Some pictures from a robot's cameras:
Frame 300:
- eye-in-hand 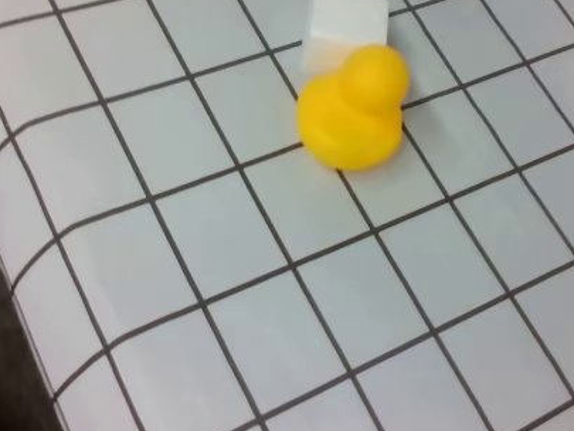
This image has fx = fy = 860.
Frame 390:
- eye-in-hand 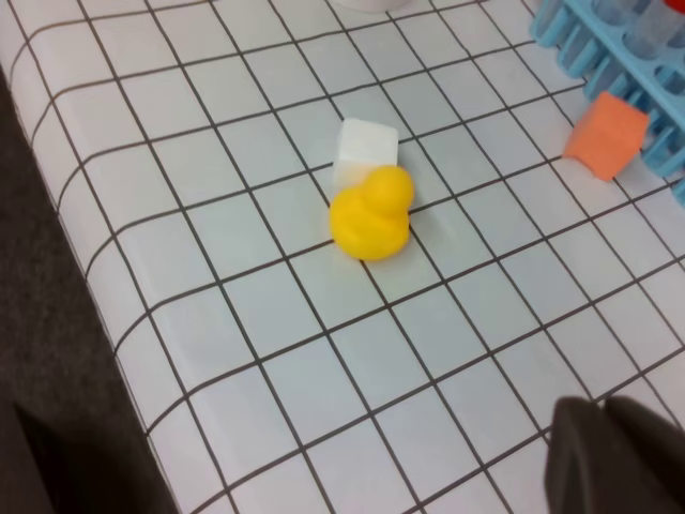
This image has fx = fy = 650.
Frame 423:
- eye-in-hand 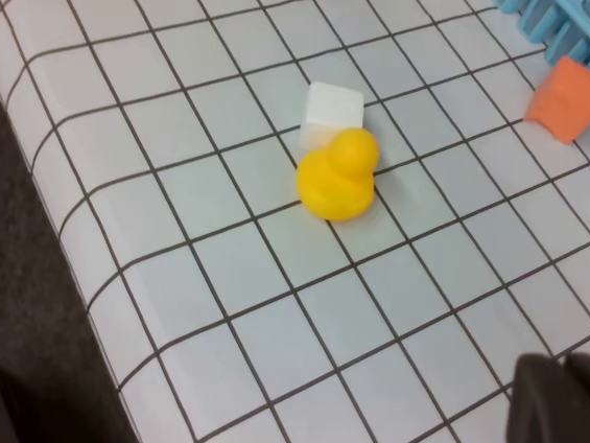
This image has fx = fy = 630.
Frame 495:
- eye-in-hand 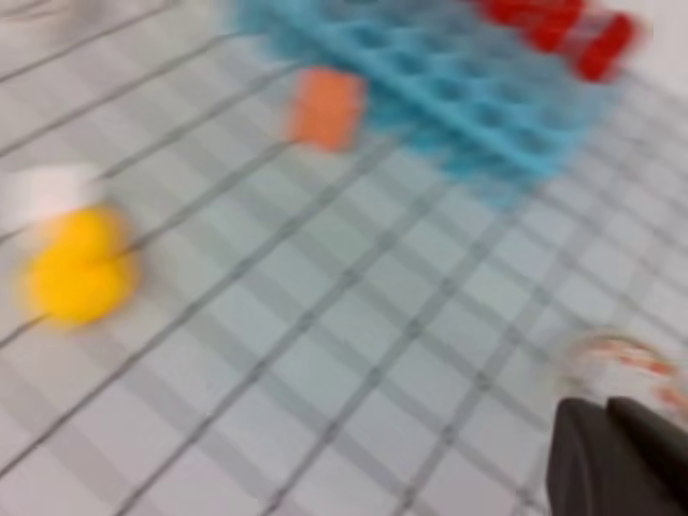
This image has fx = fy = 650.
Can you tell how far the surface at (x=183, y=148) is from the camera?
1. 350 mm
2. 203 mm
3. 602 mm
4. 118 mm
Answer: 1
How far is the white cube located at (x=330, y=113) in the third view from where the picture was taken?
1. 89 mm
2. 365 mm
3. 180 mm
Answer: 2
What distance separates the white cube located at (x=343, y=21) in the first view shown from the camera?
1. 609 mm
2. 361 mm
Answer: 2
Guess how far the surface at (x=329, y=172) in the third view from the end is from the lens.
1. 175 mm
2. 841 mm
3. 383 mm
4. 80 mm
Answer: 3
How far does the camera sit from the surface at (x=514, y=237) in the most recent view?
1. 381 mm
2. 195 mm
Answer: 1
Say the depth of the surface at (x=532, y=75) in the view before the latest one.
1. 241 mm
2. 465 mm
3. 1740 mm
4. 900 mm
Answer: 2
